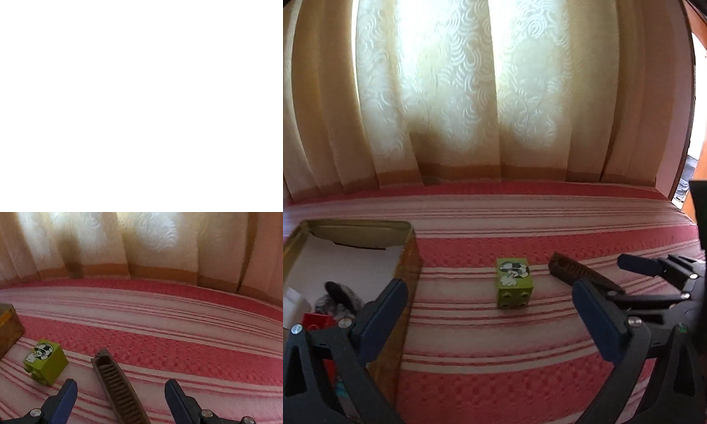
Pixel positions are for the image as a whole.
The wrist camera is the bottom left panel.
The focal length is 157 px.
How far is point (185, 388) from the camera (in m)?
0.134
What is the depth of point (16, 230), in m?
0.269
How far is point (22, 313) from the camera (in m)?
0.266
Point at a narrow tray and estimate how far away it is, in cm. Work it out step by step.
Position in the image: (121, 395)
Opposite edges: (107, 399), (132, 386)
Size in the image = sqrt((132 - 107)**2 + (399 - 386)**2) = 28 px
Physical size ~ 2.3 cm
Depth = focal length * physical size / size in the image = 157 * 2.3 / 28 = 12.9 cm
